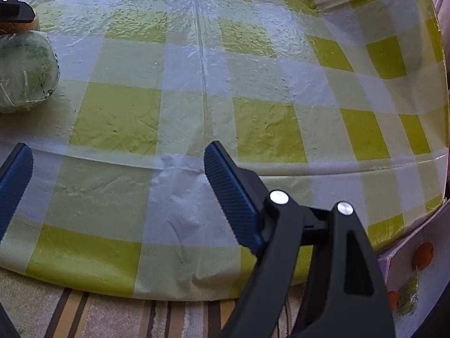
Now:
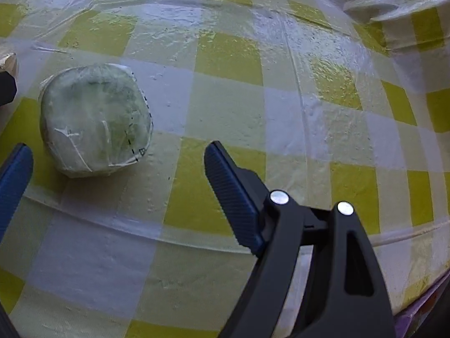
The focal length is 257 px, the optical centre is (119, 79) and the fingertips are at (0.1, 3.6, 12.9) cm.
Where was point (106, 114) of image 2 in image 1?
[26, 66]
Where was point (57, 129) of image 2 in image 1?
out of view
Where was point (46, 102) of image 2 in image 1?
out of view
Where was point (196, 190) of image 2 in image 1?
[97, 118]
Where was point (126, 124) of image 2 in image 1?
[39, 73]
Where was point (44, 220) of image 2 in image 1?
out of view
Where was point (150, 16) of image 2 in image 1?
[77, 4]
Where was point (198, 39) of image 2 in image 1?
[113, 16]
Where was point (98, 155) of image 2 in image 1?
[19, 94]
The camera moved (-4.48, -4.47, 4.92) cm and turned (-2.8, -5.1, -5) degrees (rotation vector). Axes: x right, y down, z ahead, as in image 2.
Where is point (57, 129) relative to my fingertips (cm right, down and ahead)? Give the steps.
Match in image 1: out of view, so can't triangulate
Depth ~ 12.0 cm
Right of the camera = (x - centre x) * depth / focal length = (57 - 119) * 12.0 / 257 = -2.9 cm
Down from the camera = (y - centre y) * depth / focal length = (129 - 79) * 12.0 / 257 = 2.3 cm
From the fingertips = (right, down, depth) - fingertips = (-2.9, 2.3, 12.0) - (0.1, 3.6, 12.9) = (-3.0, -1.3, -0.9) cm
Would the fingertips close on that exact spot? maybe
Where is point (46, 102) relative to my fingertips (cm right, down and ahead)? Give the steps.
Match in image 1: out of view, so can't triangulate
Depth ~ 12.9 cm
Right of the camera = (x - centre x) * depth / focal length = (46 - 119) * 12.9 / 257 = -3.7 cm
Down from the camera = (y - centre y) * depth / focal length = (102 - 79) * 12.9 / 257 = 1.2 cm
From the fingertips = (right, down, depth) - fingertips = (-3.7, 1.2, 12.9) - (0.1, 3.6, 12.9) = (-3.8, -2.4, 0.0) cm
Would the fingertips close on that exact spot? no
